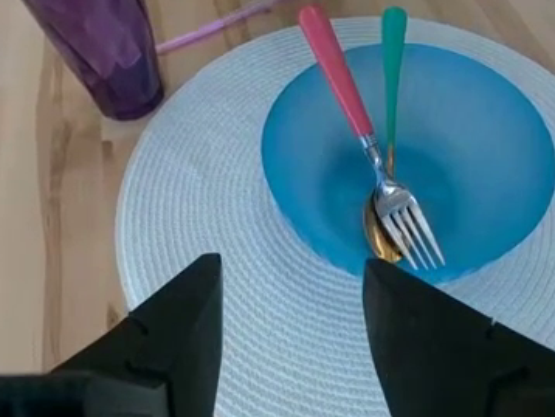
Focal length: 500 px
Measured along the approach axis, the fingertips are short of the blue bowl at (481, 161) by 22.8 centimetres.
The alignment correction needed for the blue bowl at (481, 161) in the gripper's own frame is 14.4 centimetres right and 4.2 centimetres down.
